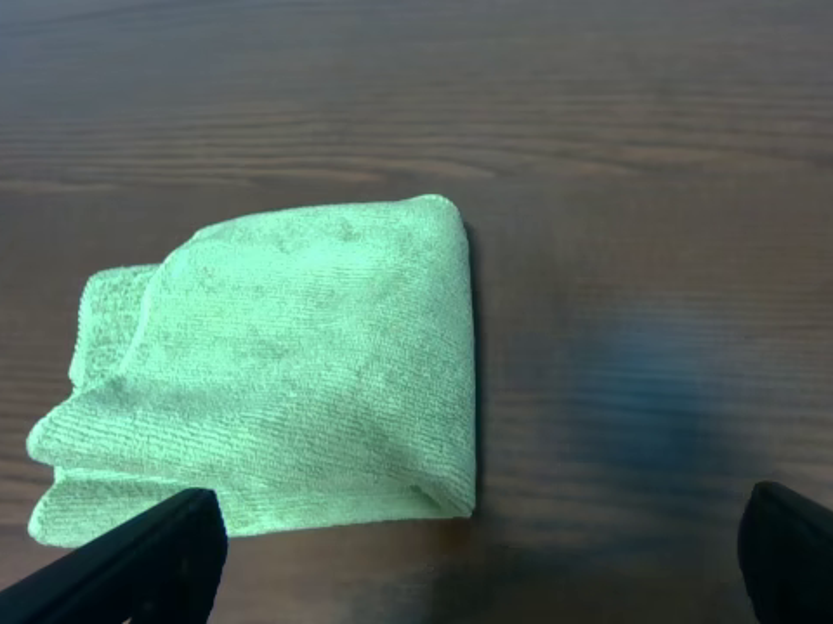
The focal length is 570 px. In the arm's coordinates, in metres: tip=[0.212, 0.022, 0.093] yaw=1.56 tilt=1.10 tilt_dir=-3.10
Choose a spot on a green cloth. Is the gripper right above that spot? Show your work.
Green cloth: at (271, 370)
Going straight down, the gripper lands at: (497, 612)
Offset right in the image ≈ -0.074 m
Offset up in the image ≈ 0.068 m
Image right, in the arm's axes = (cos(yaw), sin(yaw)) = (cos(1.56), sin(1.56)) = (0.011, 1.000)
Image up, in the arm's axes = (-sin(yaw), cos(yaw)) = (-1.000, 0.011)
Move = offset right × image right + offset up × image up = -0.074 × (0.011, 1.000) + 0.068 × (-1.000, 0.011) = (-0.069, -0.073) m
New position = tip + move = (0.212, 0.022) + (-0.069, -0.073) = (0.143, -0.051) m
Distance to move = √((-0.069)² + (-0.073)²) = 0.100 m
Lined up (within 0.02 m)? 0.100 ≥ 0.02, so no
